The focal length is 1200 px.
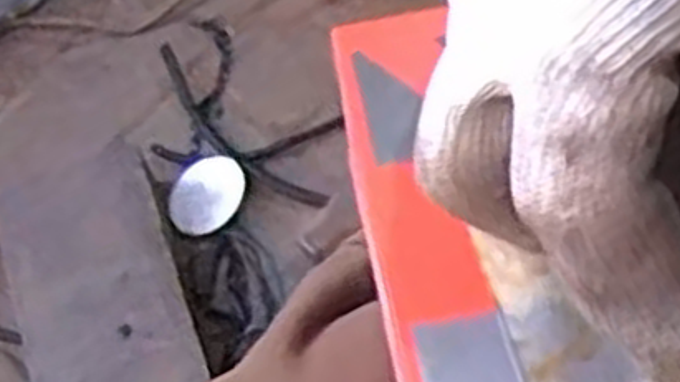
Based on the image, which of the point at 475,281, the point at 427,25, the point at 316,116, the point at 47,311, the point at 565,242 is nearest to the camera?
the point at 565,242

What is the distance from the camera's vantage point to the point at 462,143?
230mm

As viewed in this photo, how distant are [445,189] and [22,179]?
27.80 inches

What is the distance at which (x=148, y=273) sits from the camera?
82.4 centimetres

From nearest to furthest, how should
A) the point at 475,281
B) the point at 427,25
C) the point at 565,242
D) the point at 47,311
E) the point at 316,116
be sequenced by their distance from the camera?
the point at 565,242 < the point at 475,281 < the point at 427,25 < the point at 47,311 < the point at 316,116

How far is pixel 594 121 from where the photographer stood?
20.7 cm

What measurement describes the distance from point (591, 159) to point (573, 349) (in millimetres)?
53

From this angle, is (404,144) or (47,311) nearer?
(404,144)

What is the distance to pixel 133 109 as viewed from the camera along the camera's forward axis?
37.81 inches

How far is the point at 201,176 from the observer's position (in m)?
0.916

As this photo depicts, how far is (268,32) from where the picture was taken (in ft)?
3.314

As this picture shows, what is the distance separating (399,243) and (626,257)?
0.059 m

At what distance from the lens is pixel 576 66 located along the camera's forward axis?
0.683 ft

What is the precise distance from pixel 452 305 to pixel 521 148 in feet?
0.161

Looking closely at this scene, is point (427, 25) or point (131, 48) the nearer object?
point (427, 25)

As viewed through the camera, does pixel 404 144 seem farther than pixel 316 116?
No

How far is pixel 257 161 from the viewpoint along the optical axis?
92.5 cm

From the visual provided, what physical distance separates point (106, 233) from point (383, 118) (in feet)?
1.947

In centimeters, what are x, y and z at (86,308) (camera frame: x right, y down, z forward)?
(-17.4, 8.1, 81.7)

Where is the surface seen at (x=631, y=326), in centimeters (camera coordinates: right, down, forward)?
(5.4, 2.5, 22.2)

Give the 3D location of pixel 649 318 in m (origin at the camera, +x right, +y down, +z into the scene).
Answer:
(0.057, 0.023, 0.221)

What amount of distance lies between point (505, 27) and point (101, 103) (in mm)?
776

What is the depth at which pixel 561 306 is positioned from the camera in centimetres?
25.3
